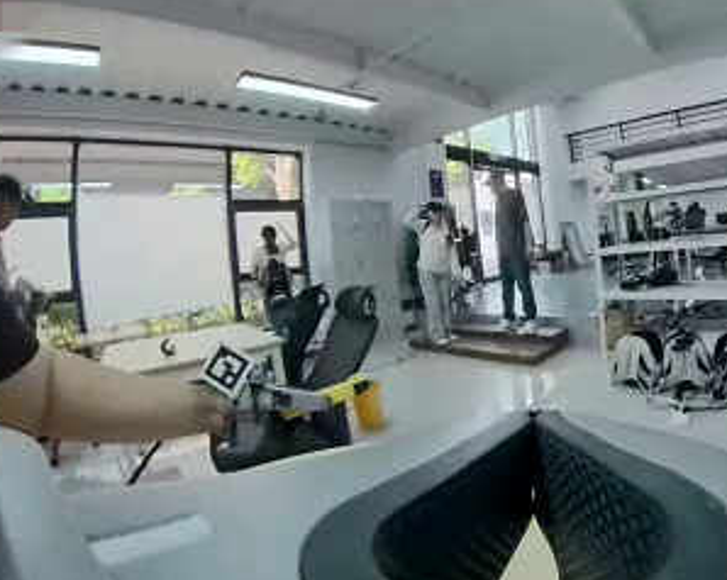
How far away does point (x=281, y=191) sit from the point where this was shot? Use centimeters. Number only.
497
How far off is point (x=364, y=166) from whoever took this picture? Use centimeters. Number only.
521
In terms of distance to the camera, which is greater: point (x=415, y=420) or point (x=430, y=186)?
point (x=430, y=186)
How distant is point (x=364, y=166) from point (x=430, y=186)? Use centimeters. Number only.
110
